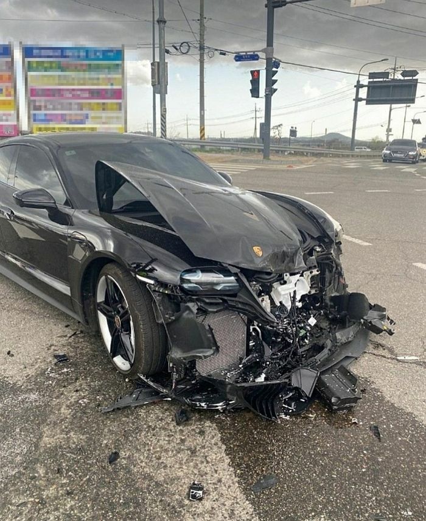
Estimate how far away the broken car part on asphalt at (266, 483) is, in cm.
204.1
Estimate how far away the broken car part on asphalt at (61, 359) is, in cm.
313.3
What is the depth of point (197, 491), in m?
1.98
